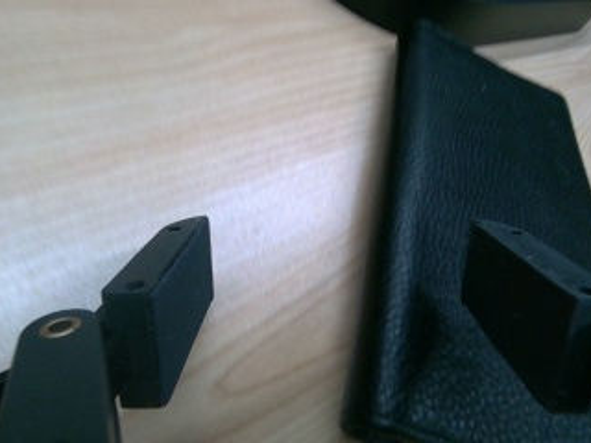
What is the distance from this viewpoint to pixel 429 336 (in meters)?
0.097

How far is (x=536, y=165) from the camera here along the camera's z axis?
17.4cm

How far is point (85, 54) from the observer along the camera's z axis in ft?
0.470

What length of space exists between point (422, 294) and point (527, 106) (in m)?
0.145

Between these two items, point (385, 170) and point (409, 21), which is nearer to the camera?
point (385, 170)

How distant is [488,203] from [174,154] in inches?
4.44

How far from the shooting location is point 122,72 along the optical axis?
0.144 meters

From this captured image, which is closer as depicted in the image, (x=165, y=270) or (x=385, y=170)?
(x=165, y=270)

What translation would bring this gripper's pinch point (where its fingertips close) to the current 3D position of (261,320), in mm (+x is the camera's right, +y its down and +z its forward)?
(-20, 20, 0)

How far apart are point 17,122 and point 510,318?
0.142 meters

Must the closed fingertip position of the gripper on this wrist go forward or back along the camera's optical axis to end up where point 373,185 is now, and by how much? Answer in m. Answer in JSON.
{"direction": "forward", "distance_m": 0.042}

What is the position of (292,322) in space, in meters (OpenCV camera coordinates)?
(-0.001, 0.029, 0.116)

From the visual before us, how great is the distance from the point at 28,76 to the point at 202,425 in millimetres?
121

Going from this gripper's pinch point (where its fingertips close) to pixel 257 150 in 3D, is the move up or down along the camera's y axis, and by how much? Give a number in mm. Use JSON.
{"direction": "up", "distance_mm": 33}

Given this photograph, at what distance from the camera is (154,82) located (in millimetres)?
147

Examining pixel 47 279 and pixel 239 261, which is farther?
pixel 239 261

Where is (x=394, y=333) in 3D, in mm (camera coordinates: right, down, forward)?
(28, 31, 111)

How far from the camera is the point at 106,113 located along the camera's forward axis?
0.133m

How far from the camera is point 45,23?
0.476 feet

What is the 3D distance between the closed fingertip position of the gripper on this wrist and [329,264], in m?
0.018

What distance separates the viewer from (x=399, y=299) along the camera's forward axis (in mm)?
115

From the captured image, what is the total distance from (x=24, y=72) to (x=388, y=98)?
14.4cm

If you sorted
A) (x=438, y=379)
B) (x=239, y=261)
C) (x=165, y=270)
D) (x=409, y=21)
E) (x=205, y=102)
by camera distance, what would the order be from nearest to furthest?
(x=165, y=270) → (x=438, y=379) → (x=239, y=261) → (x=205, y=102) → (x=409, y=21)

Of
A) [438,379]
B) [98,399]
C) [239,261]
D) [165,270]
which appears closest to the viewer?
[98,399]

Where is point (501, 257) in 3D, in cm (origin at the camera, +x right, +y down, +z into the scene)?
(4.3, 0.8, 8.4)

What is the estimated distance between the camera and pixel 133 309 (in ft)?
0.209

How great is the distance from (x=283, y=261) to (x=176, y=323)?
2.20 inches
